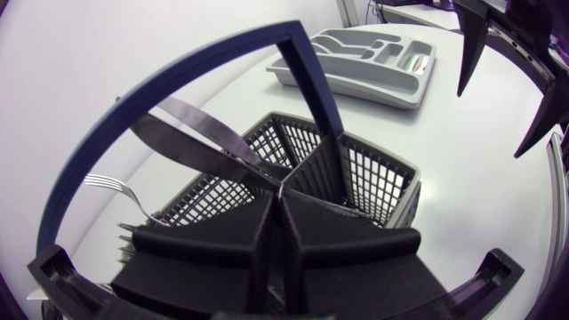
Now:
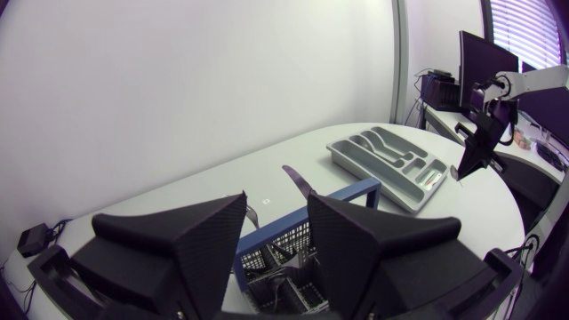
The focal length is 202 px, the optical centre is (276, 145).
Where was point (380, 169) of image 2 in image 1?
[346, 69]
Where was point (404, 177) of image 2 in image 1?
[381, 66]
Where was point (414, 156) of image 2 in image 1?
[385, 43]
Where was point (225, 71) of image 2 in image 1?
[126, 42]
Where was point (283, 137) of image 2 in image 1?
[223, 84]
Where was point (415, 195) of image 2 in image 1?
[406, 85]
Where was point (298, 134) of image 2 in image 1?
[240, 75]
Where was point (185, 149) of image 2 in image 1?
[119, 144]
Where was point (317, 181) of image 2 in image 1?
hidden
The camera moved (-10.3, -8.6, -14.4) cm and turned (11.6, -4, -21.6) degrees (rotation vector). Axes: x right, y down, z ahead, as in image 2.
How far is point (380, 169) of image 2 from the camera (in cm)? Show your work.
Match in image 1: (346, 69)
Lens distortion: too large to triangulate
Estimated depth ≈ 54.9 cm
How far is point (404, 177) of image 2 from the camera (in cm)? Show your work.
Match in image 1: (381, 66)
Lens distortion: too large to triangulate
Estimated depth ≈ 47.5 cm
